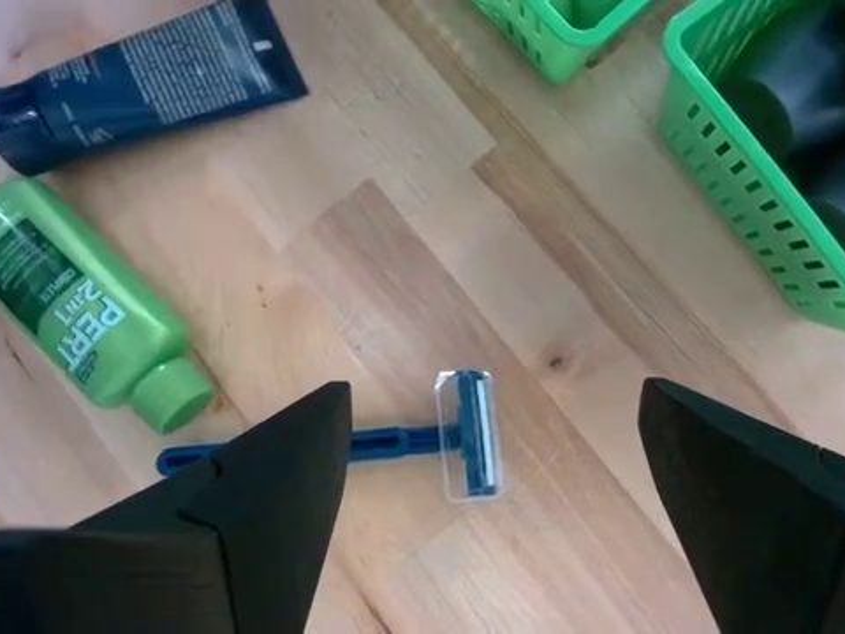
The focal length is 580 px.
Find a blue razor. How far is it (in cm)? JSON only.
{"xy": [463, 437], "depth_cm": 18.8}
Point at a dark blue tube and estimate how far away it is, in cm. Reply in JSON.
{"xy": [201, 69], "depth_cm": 20.3}
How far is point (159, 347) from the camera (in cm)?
18.4
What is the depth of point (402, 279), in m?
0.20
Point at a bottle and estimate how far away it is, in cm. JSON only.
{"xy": [99, 323], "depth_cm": 18.1}
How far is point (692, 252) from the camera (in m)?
0.20
